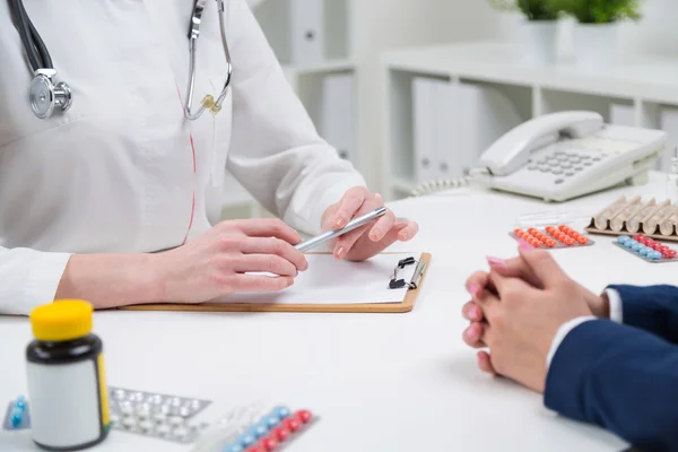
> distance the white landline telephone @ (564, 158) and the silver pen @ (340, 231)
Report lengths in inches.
19.0 inches.
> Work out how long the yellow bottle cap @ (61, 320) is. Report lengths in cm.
4.5 centimetres.
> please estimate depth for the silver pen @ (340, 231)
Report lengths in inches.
58.7 inches.
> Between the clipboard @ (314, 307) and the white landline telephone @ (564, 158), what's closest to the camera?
The clipboard.
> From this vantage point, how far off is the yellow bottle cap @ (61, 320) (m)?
1.095 metres.
